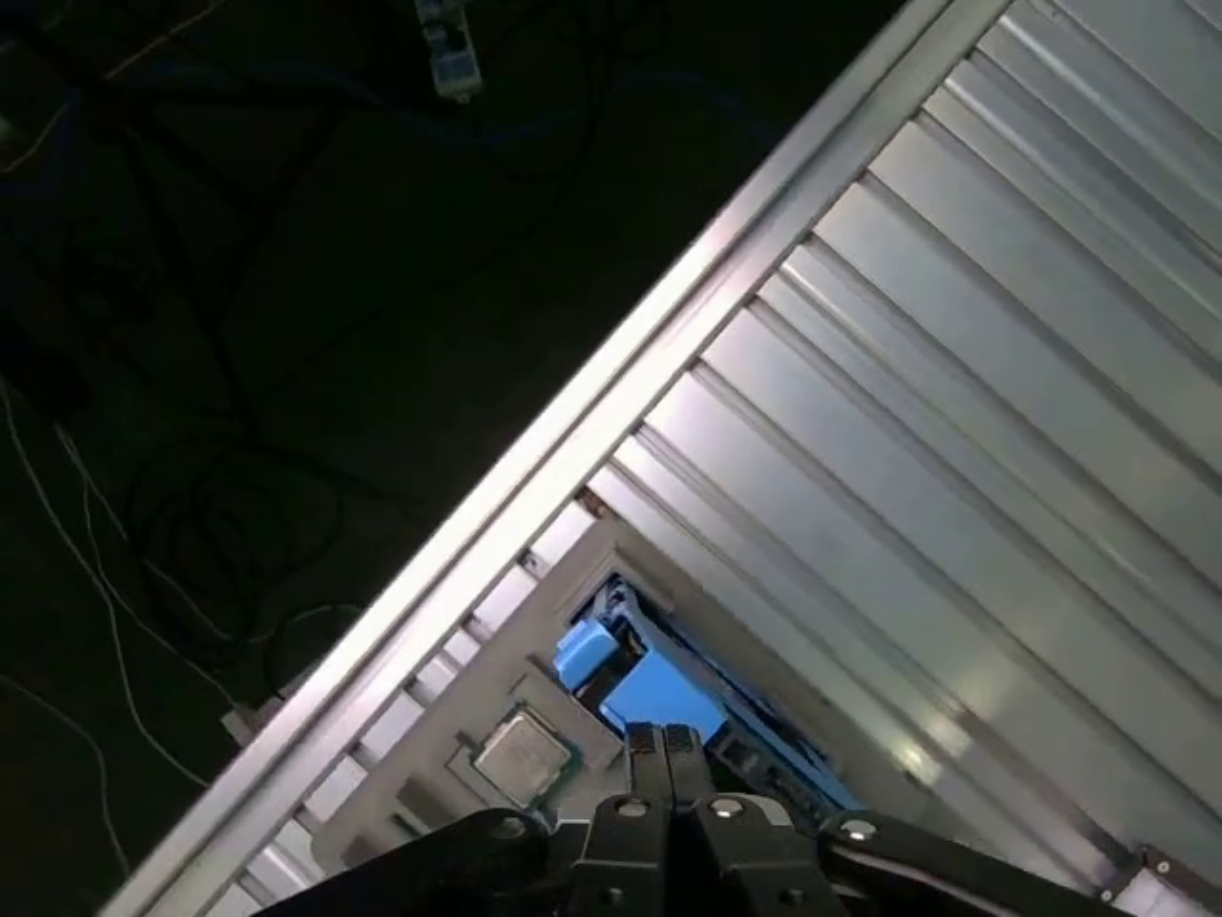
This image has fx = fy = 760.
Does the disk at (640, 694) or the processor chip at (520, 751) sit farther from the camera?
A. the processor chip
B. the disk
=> A.
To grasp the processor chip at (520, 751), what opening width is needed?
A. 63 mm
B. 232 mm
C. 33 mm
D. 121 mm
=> C.
